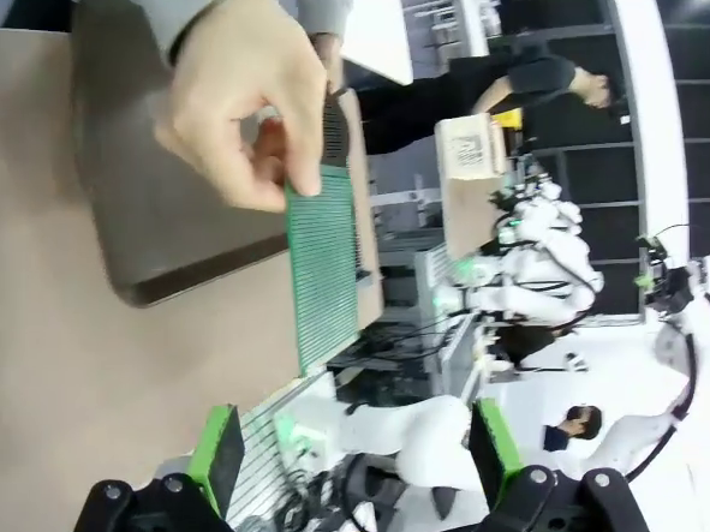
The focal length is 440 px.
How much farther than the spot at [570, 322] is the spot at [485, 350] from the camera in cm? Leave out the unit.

96.9

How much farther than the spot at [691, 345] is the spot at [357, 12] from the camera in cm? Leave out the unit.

42.8

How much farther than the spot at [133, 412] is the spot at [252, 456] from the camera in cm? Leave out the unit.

38.4

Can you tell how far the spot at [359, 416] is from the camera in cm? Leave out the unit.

95.5

